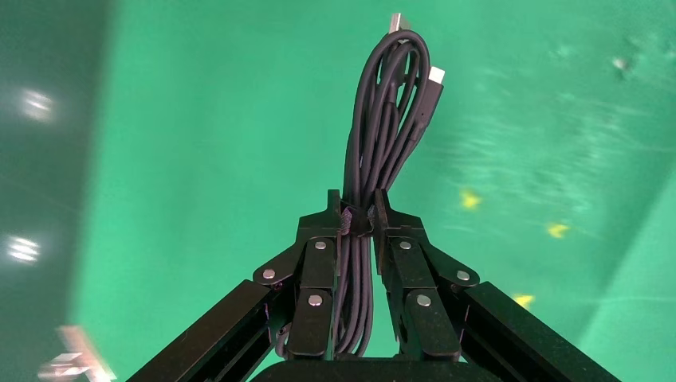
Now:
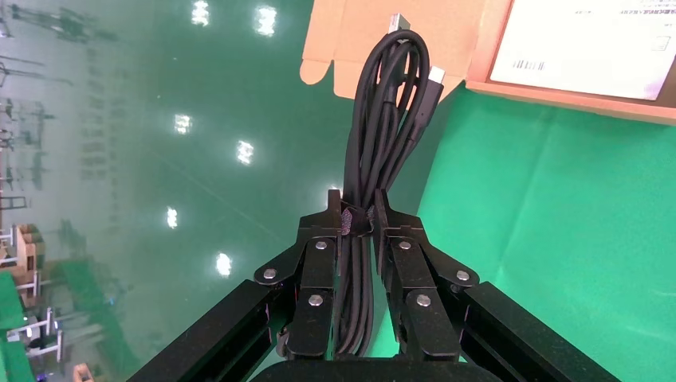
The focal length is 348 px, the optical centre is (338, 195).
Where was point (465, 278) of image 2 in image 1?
on the gripper
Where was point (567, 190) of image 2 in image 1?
[280, 60]
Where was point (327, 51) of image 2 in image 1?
out of view
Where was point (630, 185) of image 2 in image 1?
[339, 46]
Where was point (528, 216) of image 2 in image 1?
[242, 99]
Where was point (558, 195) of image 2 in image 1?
[271, 67]
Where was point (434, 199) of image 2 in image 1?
[136, 88]
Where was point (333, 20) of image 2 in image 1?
out of view
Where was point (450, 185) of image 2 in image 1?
[151, 66]
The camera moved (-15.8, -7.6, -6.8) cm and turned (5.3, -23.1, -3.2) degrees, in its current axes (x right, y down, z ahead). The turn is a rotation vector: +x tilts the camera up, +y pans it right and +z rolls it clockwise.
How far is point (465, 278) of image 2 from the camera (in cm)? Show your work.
Match in image 1: it moves with the camera, so can't triangulate
Depth by eye ~ 10.8 cm
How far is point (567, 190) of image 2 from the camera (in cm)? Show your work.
Match in image 1: (280, 60)
Lens distortion: small
With the camera's turn undone = (280, 60) rotated by (-5.3, 23.1, 3.2) degrees = (429, 95)
Shift in x = 429 - 567 = -138 px
Pixels from centre = 429 - 338 = 91 px
Depth = (focal length * move right - pixels from centre * move ahead) / shift = (348 * (-15.8) - 91 * (-6.8)) / (-138) = (-5498.4 - (-618.8)) / (-138) = -4879.6 / (-138) = 35.4 cm
